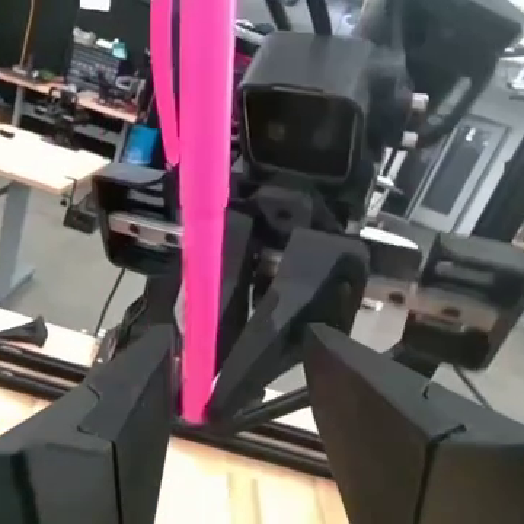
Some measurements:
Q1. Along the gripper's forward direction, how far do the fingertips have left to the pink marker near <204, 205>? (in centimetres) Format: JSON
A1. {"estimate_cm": 1.5}

